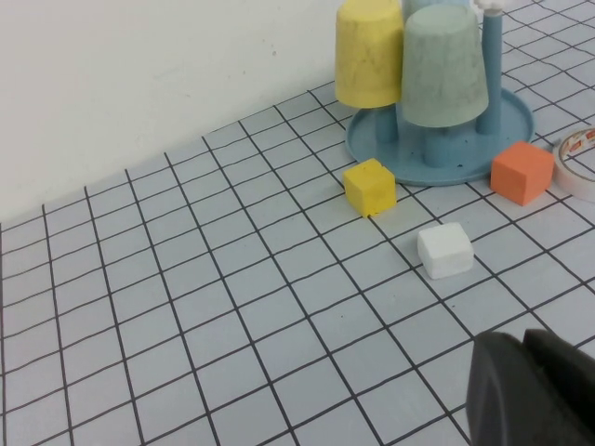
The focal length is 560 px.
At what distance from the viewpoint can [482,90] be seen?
0.51 m

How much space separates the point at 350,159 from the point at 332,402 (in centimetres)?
28.9

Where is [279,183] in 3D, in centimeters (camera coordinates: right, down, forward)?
(-2.1, -4.8, 59.4)

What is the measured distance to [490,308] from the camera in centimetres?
42.8

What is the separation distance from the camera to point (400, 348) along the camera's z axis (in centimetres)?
41.6

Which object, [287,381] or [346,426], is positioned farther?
[287,381]

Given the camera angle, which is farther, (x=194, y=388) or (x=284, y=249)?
(x=284, y=249)

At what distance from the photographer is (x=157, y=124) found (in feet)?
2.17

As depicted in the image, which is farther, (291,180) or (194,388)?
(291,180)

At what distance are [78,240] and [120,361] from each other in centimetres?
18.2

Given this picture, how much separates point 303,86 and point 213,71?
127 mm

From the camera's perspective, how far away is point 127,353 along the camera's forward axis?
460 mm

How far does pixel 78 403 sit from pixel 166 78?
36.6cm

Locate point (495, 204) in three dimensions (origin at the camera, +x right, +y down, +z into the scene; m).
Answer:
(0.175, -0.021, 0.509)

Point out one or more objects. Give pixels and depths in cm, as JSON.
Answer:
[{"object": "stand", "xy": [509, 133], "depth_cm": 57.8}]

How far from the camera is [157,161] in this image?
2.204ft

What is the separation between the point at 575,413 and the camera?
84mm

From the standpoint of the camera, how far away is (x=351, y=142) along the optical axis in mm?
618
